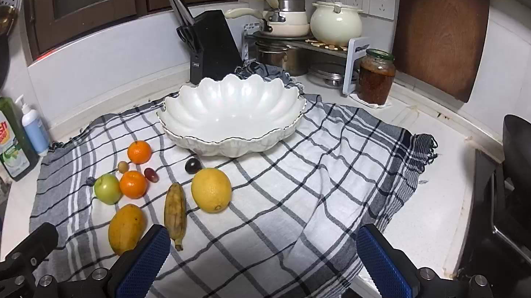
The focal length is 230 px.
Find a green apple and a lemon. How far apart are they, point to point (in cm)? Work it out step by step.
Green apple: at (108, 188), depth ≈ 29.0 cm
Lemon: at (211, 190), depth ≈ 28.0 cm
Difference across the image ≈ 17.5 cm
Depth difference = 29.0 - 28.0 = 1.0 cm
Distance = sqrt(difference across the image^2 + depth difference^2) = sqrt(17.5^2 + 1.0^2) = 17.5 cm
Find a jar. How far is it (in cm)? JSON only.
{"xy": [376, 77], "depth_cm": 50.9}
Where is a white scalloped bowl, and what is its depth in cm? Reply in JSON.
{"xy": [232, 115], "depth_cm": 50.4}
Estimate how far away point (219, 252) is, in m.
0.258
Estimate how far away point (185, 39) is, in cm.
58.3
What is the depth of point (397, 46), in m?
0.516
